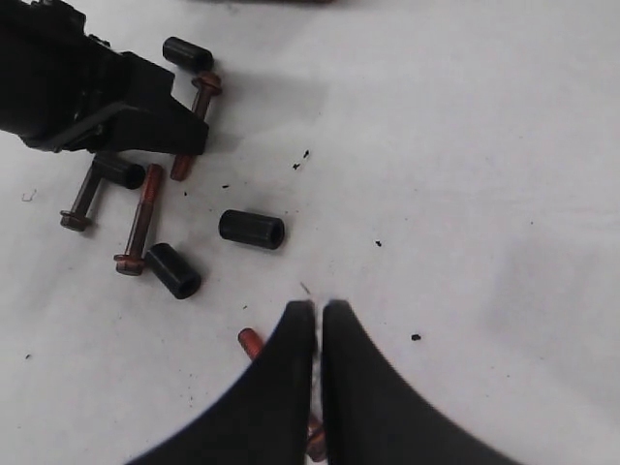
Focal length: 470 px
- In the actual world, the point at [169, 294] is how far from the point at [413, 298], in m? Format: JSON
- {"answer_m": 0.149}
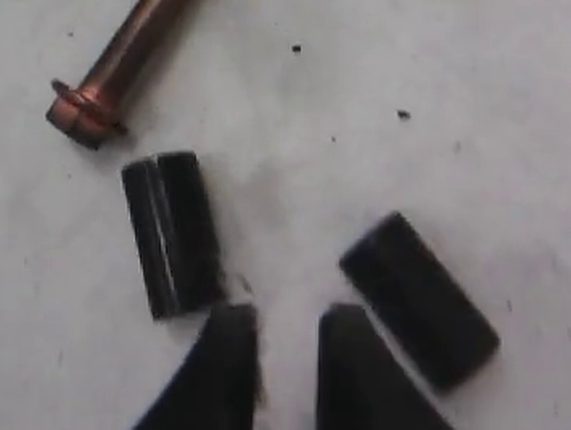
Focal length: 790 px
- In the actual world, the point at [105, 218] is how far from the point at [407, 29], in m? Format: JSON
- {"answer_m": 0.083}
